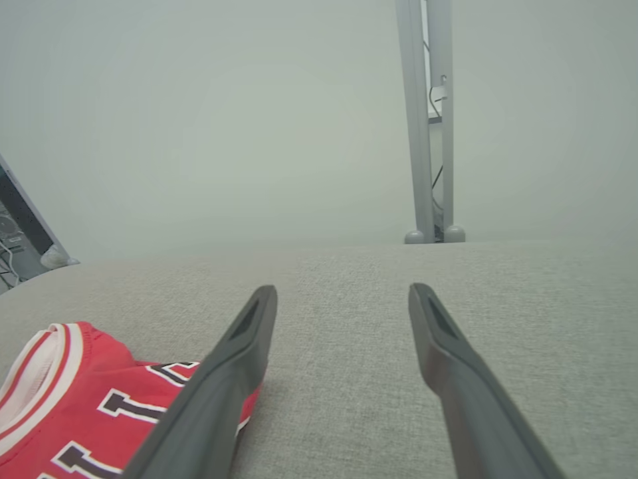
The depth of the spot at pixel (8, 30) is 68.4 centimeters.
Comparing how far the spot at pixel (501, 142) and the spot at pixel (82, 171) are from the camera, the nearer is the spot at pixel (501, 142).
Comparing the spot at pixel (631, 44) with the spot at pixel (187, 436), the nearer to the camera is the spot at pixel (187, 436).
